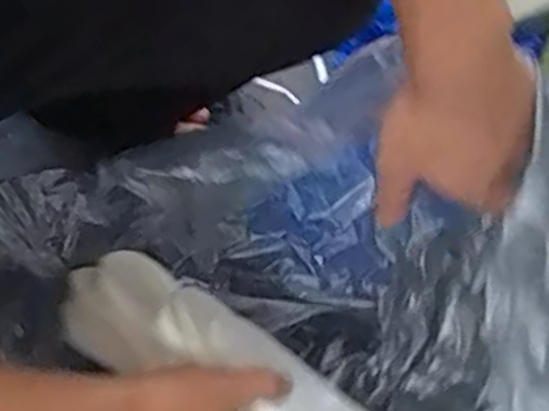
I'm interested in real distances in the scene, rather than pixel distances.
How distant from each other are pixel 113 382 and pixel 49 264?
0.566 ft

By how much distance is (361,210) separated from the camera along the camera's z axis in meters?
0.745

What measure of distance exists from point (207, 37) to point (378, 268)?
26.7cm

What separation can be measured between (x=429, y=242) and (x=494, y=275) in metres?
0.206

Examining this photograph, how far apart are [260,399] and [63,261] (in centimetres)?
20.7

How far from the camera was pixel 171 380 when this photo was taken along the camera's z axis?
0.501 metres

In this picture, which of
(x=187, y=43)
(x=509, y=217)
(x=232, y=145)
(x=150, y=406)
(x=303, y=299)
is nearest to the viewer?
(x=509, y=217)

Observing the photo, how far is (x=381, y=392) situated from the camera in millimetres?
651

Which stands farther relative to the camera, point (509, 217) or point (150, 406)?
point (150, 406)

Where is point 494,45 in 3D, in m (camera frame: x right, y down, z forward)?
(0.112, -0.081, 0.399)

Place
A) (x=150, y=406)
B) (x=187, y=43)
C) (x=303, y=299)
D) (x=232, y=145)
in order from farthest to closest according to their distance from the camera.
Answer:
(x=303, y=299) → (x=187, y=43) → (x=232, y=145) → (x=150, y=406)

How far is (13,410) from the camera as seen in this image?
430mm

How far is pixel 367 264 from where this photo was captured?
73.3 cm

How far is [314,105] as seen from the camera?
632 millimetres

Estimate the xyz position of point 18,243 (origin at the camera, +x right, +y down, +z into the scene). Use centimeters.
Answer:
(-20.1, 3.0, 61.4)

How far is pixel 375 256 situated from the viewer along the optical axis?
731 millimetres

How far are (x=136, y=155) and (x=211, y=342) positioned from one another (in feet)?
0.478

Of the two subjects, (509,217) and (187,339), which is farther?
(187,339)

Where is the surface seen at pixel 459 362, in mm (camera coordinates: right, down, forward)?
(150, 127, 623)

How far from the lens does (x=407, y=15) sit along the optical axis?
394 millimetres

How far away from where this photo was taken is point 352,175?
0.744 m

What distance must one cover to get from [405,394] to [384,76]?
262 millimetres
